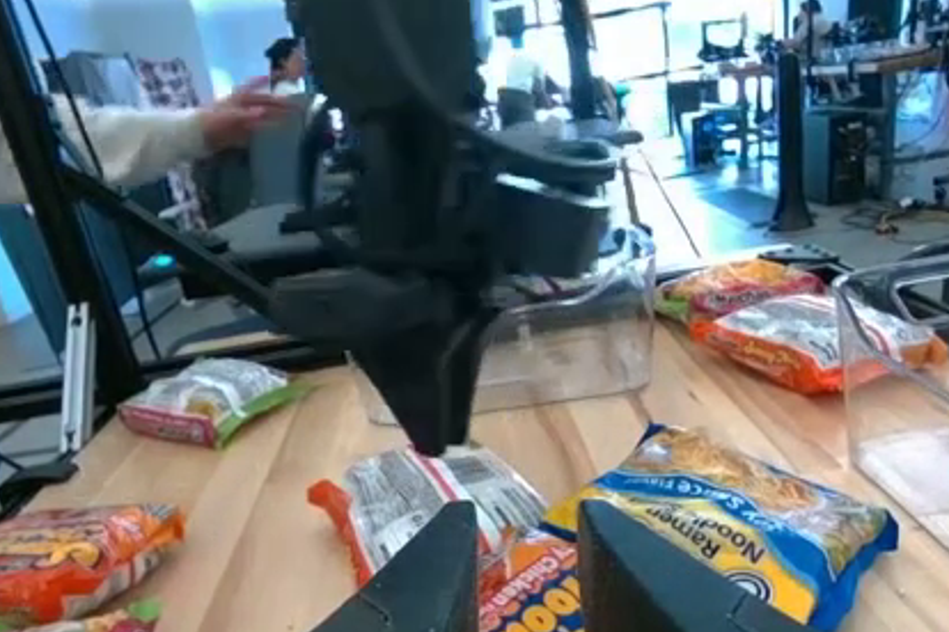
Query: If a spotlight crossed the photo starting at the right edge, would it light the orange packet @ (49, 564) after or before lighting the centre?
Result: after
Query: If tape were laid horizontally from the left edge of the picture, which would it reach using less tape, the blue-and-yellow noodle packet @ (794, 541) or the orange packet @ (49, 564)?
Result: the orange packet
